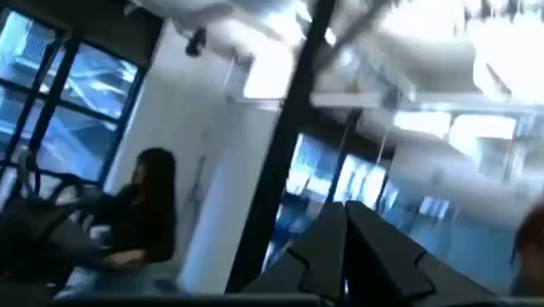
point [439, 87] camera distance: 3.32 metres
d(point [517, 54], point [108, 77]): 3.99 metres
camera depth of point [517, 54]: 2.55 metres
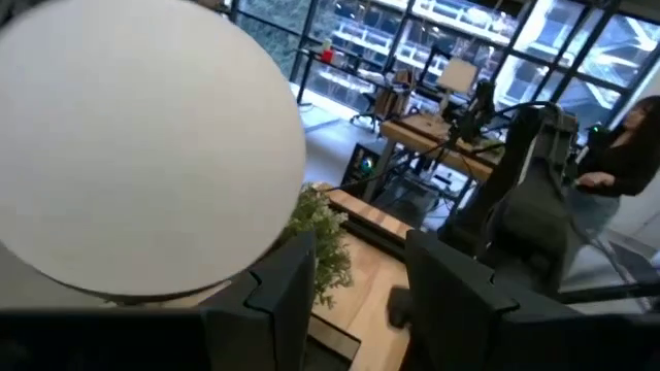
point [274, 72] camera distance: 0.24 metres
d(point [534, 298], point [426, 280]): 0.03 metres
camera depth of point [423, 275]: 0.09 metres
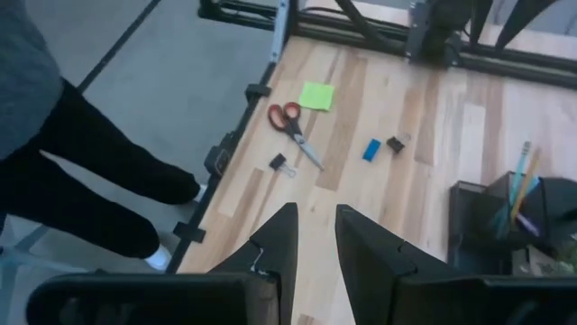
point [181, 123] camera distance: 1.71 metres
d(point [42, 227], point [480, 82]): 1.84 metres
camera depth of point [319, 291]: 0.50 metres
